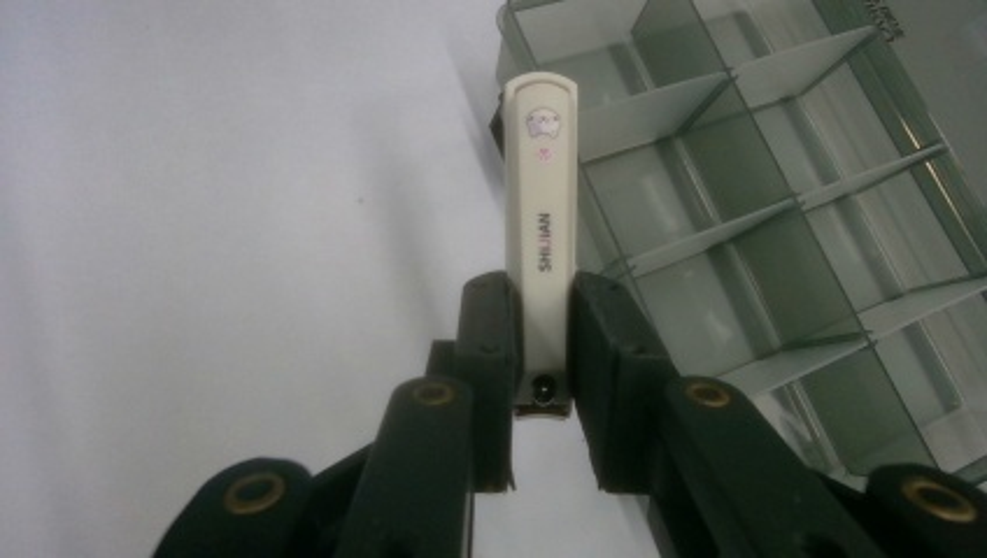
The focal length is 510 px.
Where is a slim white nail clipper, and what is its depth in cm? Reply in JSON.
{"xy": [538, 94], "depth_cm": 8.4}
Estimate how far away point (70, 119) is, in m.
0.18
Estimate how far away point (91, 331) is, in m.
0.16
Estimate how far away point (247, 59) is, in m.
0.19
